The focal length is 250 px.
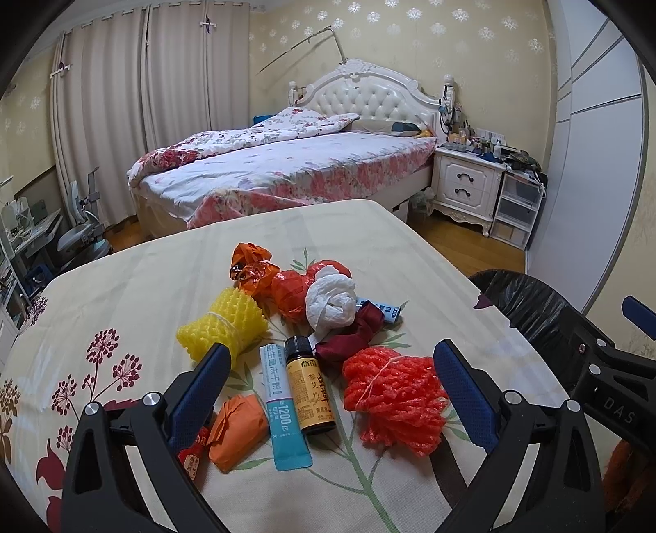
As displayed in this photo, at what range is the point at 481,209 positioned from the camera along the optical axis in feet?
5.14

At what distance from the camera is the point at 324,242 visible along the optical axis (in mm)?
342

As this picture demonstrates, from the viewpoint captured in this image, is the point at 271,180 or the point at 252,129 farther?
the point at 252,129

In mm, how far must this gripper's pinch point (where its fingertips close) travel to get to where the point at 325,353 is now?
43

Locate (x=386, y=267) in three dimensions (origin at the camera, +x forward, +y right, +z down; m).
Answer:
(0.293, 0.064, -0.009)

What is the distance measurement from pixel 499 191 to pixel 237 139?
180.6 cm

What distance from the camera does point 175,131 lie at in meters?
2.04

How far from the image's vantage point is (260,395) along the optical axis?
16.9 cm

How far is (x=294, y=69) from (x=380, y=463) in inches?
134.54

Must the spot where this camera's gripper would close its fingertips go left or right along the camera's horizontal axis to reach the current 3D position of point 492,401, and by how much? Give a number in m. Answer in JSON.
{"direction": "right", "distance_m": 0.053}

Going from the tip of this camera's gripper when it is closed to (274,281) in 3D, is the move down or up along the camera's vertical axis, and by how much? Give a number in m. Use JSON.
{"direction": "up", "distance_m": 0.030}

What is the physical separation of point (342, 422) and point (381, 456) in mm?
37

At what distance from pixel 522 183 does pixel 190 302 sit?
1.94m

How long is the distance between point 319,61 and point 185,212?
2.63m

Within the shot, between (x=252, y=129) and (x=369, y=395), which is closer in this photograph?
(x=369, y=395)

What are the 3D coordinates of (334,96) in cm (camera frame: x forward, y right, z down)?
(212.6, 3.0, -185.1)

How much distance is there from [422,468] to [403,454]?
17 millimetres

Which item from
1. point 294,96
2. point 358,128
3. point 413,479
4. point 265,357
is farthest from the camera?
point 294,96

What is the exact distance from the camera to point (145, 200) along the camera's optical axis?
55.81 inches

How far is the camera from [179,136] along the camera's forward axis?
2119mm

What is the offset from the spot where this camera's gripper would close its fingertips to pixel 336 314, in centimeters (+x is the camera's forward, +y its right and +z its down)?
(5.2, 0.4, -0.6)

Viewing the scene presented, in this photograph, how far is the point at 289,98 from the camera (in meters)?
2.47

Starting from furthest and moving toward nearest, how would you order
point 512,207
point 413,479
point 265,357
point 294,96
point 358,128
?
point 294,96 > point 358,128 > point 512,207 > point 265,357 > point 413,479

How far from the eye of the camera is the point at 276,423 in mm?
144

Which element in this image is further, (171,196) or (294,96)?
(294,96)

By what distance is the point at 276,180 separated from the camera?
69.8 cm

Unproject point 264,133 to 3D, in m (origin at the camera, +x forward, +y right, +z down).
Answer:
(1.429, -0.445, -0.933)
